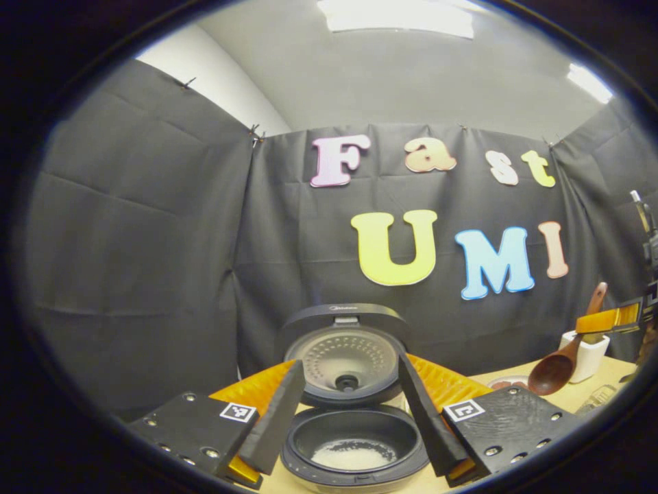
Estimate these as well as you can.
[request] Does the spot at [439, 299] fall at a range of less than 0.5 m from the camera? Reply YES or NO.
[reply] NO
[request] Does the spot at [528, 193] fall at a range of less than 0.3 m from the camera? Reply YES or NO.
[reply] NO
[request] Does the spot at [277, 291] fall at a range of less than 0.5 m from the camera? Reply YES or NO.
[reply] NO
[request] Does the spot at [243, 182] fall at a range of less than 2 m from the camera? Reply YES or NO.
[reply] YES
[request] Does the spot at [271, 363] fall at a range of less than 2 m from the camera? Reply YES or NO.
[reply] YES
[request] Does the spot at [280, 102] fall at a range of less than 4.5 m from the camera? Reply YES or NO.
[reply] YES
